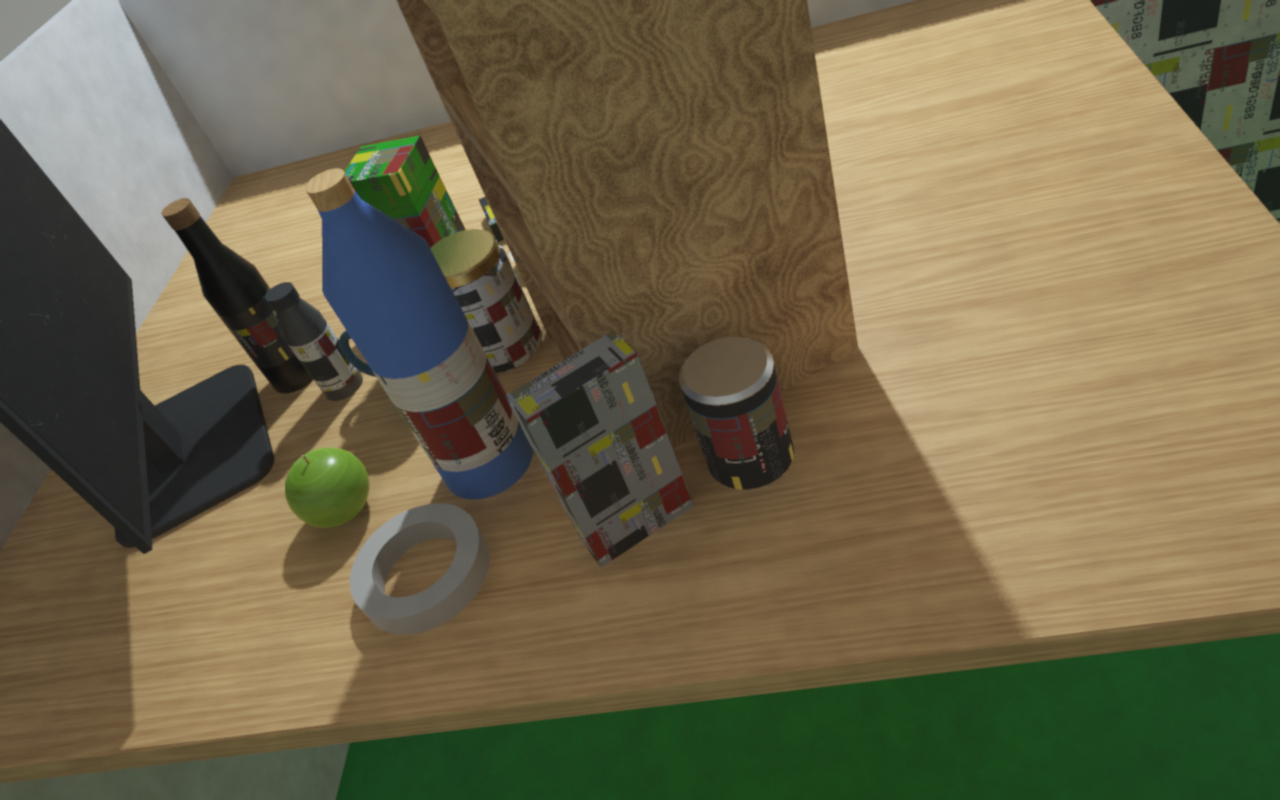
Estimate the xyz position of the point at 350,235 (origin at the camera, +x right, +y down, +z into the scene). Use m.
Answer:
(-0.209, -0.119, 0.666)

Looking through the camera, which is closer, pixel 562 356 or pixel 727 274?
pixel 727 274

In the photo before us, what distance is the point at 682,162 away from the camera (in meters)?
0.65

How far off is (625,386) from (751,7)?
267mm

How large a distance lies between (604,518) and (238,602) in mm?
362

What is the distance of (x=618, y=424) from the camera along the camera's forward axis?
671 millimetres

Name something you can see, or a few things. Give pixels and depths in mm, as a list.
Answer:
- can (738, 412): 691 mm
- jar (489, 297): 889 mm

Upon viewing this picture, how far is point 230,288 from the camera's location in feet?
3.08

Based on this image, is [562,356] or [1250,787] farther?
[1250,787]

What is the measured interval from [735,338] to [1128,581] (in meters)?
0.32

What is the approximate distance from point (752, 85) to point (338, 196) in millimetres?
301

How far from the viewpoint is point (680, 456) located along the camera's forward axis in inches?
31.73

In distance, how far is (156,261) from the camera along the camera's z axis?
1292mm

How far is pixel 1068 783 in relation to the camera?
47.24 inches

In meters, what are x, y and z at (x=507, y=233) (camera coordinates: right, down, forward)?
(-0.122, -0.154, 0.853)

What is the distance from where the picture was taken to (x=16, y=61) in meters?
1.11

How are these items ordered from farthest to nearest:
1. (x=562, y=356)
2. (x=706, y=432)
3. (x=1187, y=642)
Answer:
(x=562, y=356), (x=706, y=432), (x=1187, y=642)

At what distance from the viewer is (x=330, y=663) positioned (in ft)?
2.46
